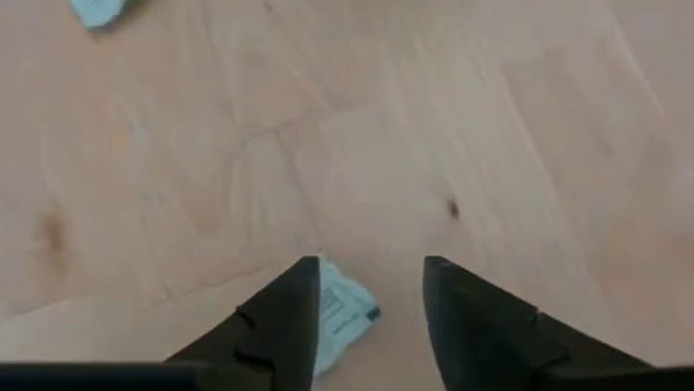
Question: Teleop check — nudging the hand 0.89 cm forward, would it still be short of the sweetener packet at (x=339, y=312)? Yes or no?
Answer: yes

